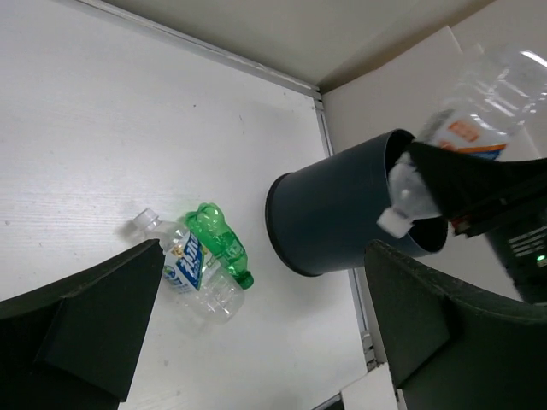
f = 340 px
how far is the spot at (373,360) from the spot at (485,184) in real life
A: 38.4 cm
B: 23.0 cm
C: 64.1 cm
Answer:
C
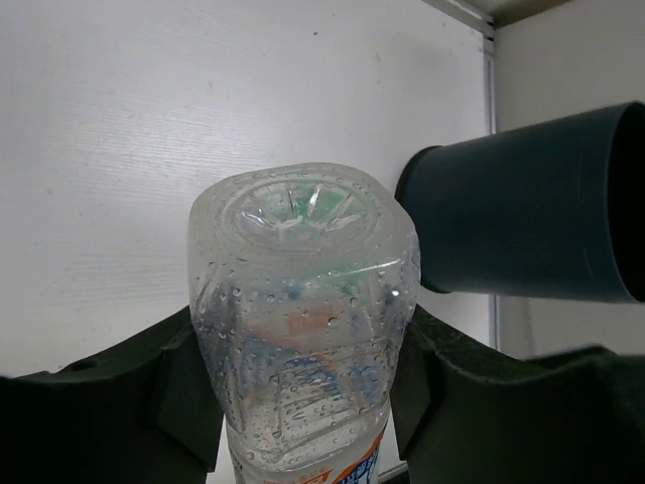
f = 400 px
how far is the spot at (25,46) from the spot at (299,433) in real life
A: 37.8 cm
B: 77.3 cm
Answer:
A
